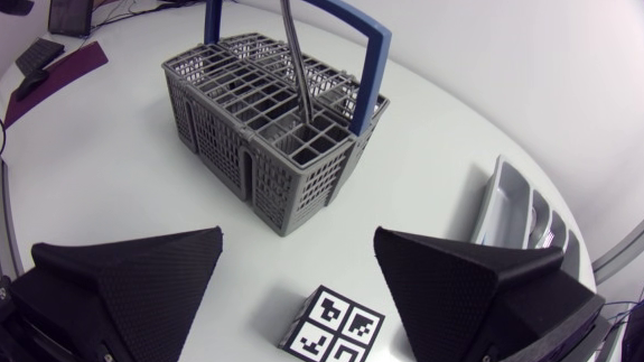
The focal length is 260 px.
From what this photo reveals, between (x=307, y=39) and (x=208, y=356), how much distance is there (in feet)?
2.261

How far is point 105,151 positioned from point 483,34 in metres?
0.795

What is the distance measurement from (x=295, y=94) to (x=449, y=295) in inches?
8.15

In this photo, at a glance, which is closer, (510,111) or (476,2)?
(476,2)

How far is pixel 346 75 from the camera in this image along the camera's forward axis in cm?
26.4

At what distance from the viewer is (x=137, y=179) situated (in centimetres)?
26.0

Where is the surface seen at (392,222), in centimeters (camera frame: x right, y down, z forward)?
(8.9, 5.2, 30.9)

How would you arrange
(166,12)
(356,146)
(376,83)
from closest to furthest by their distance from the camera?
(376,83), (356,146), (166,12)

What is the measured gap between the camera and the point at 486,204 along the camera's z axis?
0.986 feet

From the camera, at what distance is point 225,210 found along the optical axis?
270mm

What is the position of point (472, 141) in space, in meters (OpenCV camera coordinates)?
(0.322, -0.079, 0.473)

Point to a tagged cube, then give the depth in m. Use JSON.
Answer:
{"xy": [332, 337], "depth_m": 0.162}

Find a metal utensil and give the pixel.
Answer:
(297, 57)

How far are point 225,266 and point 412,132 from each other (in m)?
0.371

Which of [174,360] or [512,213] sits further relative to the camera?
[512,213]

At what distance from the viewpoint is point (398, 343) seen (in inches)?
8.58

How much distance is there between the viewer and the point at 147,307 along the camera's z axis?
0.157 ft

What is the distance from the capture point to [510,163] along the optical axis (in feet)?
1.187

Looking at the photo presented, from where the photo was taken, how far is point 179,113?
0.263 metres
